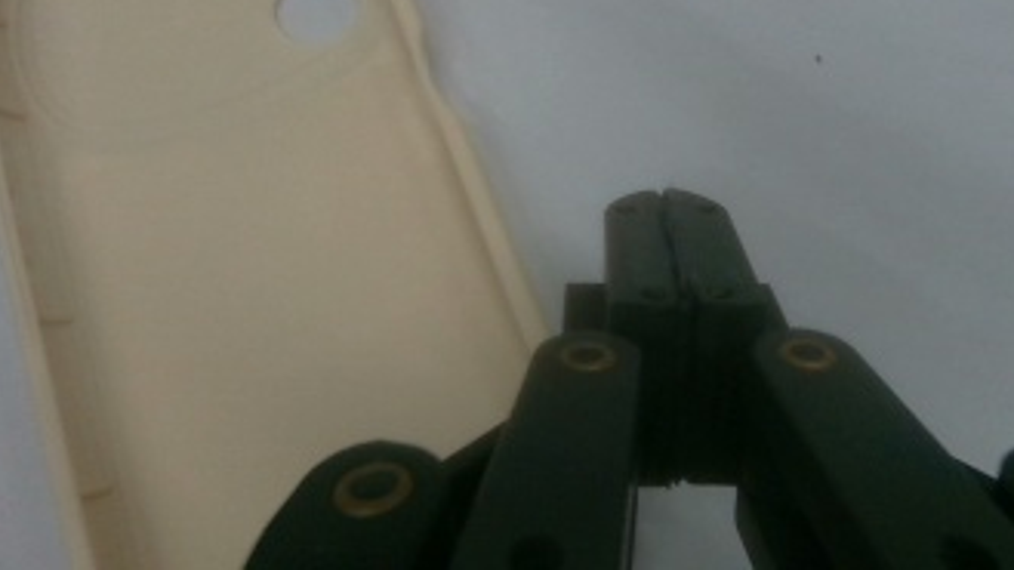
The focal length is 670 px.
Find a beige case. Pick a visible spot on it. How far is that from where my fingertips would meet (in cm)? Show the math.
Where the fingertips would meet: at (652, 239), depth ≈ 11.2 cm
Beige case: at (275, 306), depth ≈ 12.4 cm
Forward = object depth - fingertip depth = 12.4 - 11.2 = 1.2 cm
Right of the fingertips ≈ -6.9 cm
Down from the fingertips ≈ 1.3 cm
Straight-line distance = √(forward² + right² + down²) = √(1.2² + (-6.9)² + 1.3²) = 7.1 cm
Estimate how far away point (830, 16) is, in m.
0.15
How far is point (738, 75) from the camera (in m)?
0.14
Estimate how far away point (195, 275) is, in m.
0.13
